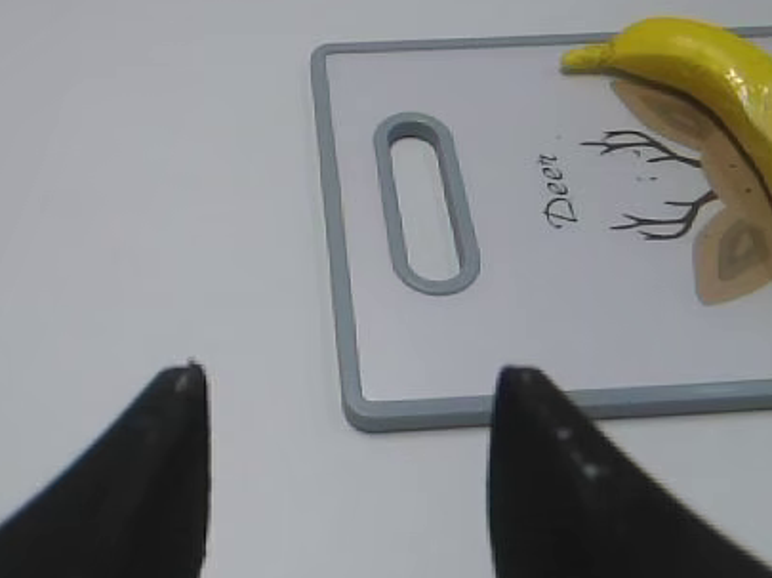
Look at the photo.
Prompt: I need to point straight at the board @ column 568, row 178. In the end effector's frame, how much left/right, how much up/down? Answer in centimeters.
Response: It's 11.3 cm right and 8.3 cm down in the gripper's frame.

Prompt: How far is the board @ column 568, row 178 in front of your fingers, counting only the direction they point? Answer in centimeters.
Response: 33.4 cm forward.

